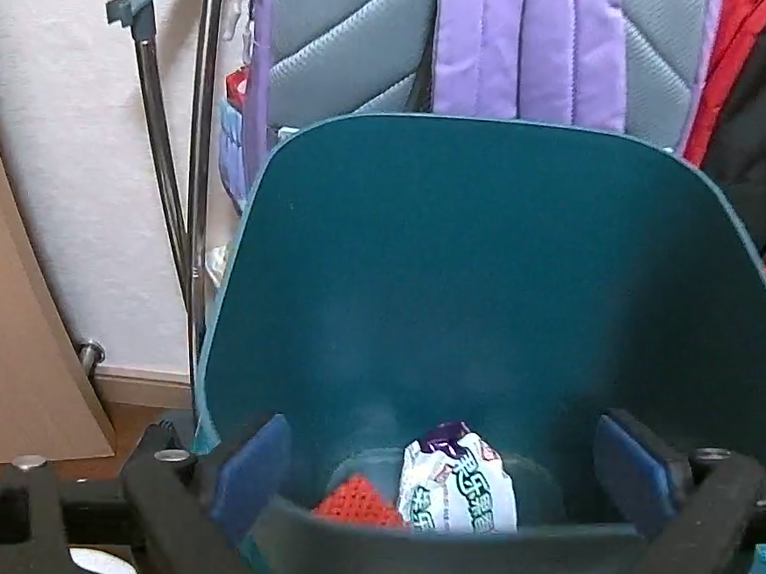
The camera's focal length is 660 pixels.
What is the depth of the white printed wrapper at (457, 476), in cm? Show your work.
Real size ≈ 8.1 cm
Edges: (400, 476), (510, 476)
Apparent size = 510 − 400 = 110 px
Depth = focal length × real size ÷ apparent size = 660 × 8.1 ÷ 110 = 48.6 cm
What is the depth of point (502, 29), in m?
0.36
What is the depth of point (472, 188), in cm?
35.9
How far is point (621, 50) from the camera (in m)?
0.36
